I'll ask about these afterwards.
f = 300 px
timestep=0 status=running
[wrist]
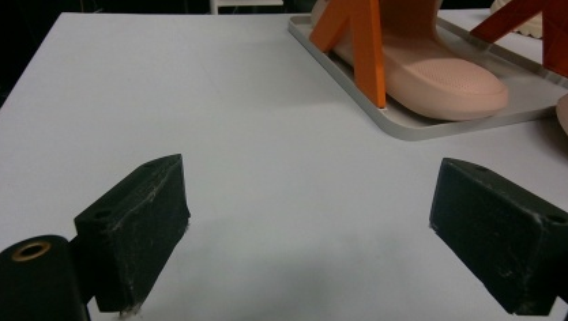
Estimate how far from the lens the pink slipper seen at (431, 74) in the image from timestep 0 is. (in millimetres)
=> ~226 mm
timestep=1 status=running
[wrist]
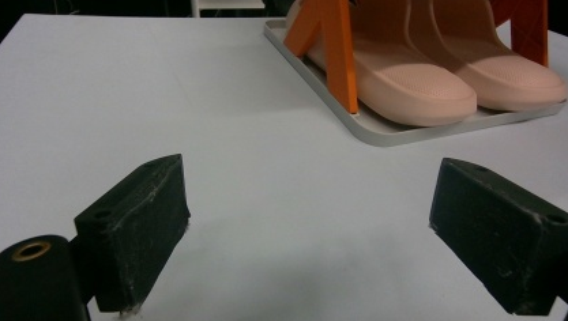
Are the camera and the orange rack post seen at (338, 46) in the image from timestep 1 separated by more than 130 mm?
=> yes
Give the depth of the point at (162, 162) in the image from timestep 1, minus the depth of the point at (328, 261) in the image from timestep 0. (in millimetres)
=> -56 mm
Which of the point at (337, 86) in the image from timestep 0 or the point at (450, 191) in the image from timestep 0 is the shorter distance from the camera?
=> the point at (450, 191) in the image from timestep 0
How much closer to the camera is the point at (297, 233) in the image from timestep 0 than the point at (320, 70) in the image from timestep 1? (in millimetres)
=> 140 mm
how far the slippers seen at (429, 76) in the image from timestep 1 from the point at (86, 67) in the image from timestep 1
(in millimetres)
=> ~298 mm
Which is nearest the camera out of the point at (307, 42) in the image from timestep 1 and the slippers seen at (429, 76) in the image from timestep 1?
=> the slippers seen at (429, 76) in the image from timestep 1
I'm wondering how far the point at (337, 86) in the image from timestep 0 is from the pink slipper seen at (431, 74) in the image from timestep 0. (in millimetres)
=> ~82 mm
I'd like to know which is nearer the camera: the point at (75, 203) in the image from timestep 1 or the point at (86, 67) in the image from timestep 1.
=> the point at (75, 203) in the image from timestep 1
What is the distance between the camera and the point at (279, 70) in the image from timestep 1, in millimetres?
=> ~303 mm
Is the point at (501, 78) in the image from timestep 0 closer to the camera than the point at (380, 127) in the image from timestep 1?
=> no
